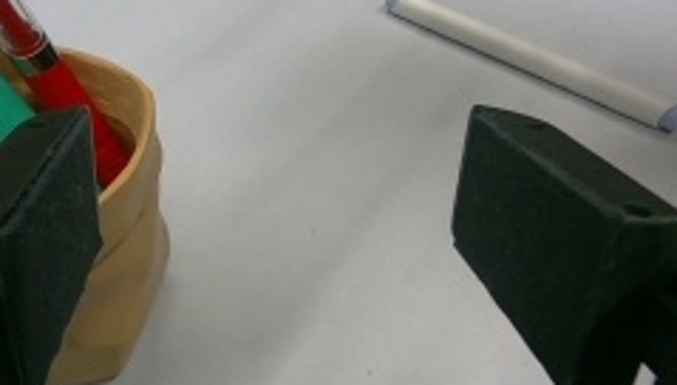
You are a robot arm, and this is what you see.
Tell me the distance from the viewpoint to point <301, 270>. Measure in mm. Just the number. 216
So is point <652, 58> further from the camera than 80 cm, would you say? No.
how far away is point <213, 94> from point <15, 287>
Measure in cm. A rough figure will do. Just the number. 21
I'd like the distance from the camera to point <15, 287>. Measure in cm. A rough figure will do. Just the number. 7
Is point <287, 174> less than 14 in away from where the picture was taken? Yes.
